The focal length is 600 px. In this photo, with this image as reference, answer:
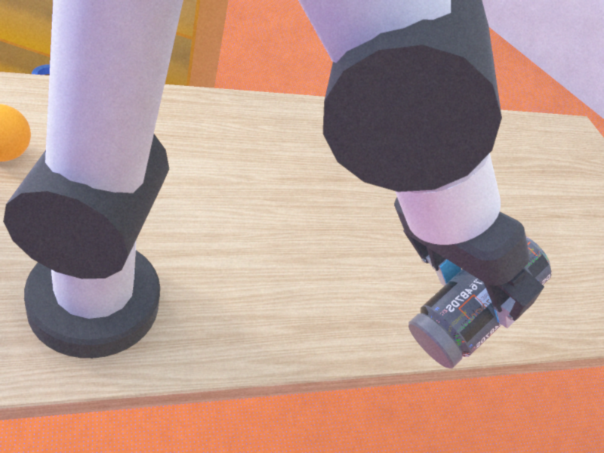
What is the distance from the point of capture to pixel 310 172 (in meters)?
0.903

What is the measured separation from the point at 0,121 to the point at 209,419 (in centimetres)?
76.8

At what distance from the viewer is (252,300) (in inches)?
28.38

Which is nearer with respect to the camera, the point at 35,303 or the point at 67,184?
the point at 67,184

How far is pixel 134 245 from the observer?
0.583 meters

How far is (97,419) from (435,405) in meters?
0.754

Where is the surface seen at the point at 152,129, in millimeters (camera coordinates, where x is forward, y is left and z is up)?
(472, 118, 77)

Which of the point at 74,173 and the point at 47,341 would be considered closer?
the point at 74,173

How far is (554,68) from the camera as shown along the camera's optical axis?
2658 mm

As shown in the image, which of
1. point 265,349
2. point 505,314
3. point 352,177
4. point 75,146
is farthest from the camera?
point 352,177

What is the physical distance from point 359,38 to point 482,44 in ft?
0.244

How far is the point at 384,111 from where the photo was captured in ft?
1.158

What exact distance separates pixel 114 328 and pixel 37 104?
416 millimetres

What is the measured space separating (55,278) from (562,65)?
2.577m

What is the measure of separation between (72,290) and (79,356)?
0.079m

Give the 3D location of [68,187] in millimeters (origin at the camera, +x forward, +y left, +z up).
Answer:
(468, 183, 30)

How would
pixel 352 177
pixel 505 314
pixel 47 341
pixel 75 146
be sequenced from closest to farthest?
pixel 75 146 < pixel 505 314 < pixel 47 341 < pixel 352 177

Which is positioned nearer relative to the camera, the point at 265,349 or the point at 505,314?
the point at 505,314

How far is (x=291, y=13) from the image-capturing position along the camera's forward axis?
2.490 m

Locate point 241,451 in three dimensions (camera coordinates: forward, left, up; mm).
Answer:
(1225, 124, -460)

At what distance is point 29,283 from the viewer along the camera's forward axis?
624mm

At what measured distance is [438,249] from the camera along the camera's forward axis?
0.499m

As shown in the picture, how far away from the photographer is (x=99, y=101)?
0.415 m
